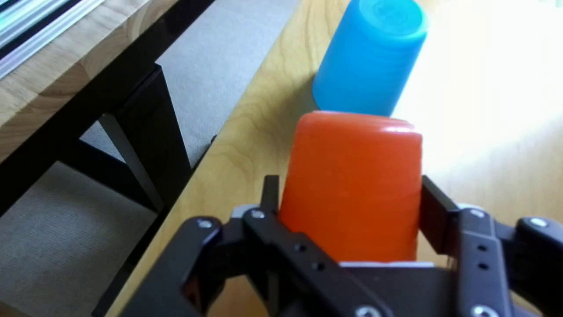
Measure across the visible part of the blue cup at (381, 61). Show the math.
Real span ≈ 6.1 cm
Edges: (332, 39), (410, 74)
Span in the image = sqrt((410 - 332)^2 + (74 - 39)^2) = 85 px
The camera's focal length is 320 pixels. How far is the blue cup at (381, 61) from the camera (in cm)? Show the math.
Distance = focal length * real span / span in the image = 320 * 6.1 / 85 = 23.0 cm
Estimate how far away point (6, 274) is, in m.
0.860
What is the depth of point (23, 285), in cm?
85.6
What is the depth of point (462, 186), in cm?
25.5
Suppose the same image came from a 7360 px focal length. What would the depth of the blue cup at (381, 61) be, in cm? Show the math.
Distance = focal length * real span / span in the image = 7360 * 6.1 / 85 = 528.2 cm
